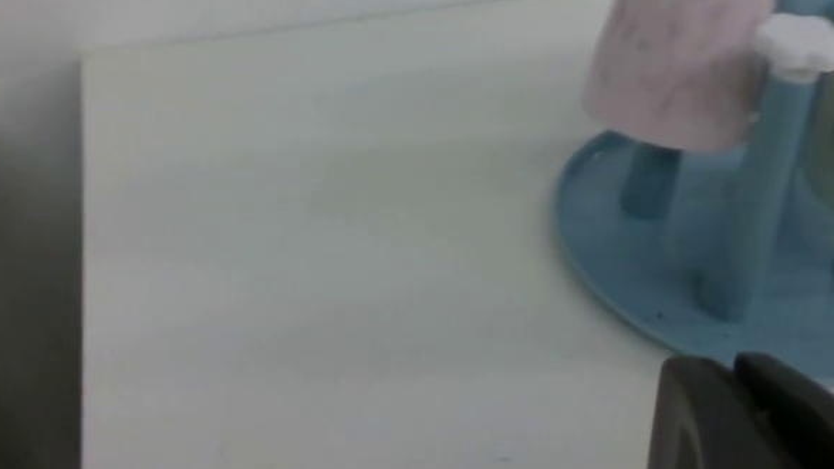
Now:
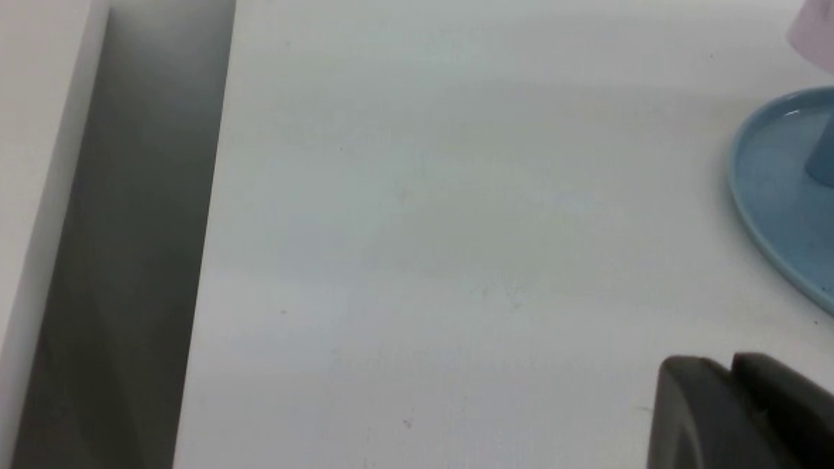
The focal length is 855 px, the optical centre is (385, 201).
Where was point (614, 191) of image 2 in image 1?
[458, 250]
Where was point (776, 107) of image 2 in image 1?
[589, 148]
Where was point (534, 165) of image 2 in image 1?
[385, 235]
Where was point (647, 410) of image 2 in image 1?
[502, 461]
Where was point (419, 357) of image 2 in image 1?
[299, 447]
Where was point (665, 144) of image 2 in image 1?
[498, 196]
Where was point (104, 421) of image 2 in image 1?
out of view
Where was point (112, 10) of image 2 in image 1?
out of view
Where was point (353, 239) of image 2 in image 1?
[225, 338]
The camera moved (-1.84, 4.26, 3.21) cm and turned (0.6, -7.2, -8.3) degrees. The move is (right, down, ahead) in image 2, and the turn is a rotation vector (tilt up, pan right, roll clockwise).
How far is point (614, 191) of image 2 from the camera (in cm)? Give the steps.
Same point in image 1: (458, 250)
Lens distortion: small
With the camera's turn undone = (458, 250) rotated by (-0.6, 7.2, 8.3) degrees = (559, 278)
Parallax in y = 278 - 191 = 87 px
Pixels from centre = 278 - 201 = 77 px
Depth = (focal length * move down - pixels from centre * move ahead) / parallax = (855 * 4.26 - 77 * 3.21) / 87 = (3642.3 - 247.17) / 87 = 3395.13 / 87 = 39.0 cm
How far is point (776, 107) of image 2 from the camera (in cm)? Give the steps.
Same point in image 1: (589, 148)
Lens distortion: small
With the camera's turn undone = (589, 148) rotated by (-0.6, 7.2, 8.3) degrees = (711, 194)
Parallax in y = 194 - 107 = 87 px
Pixels from centre = 194 - 201 = -7 px
Depth = (focal length * move down - pixels from centre * move ahead) / parallax = (855 * 4.26 - (-7) * 3.21) / 87 = (3642.3 - (-22.47)) / 87 = 3664.77 / 87 = 42.1 cm
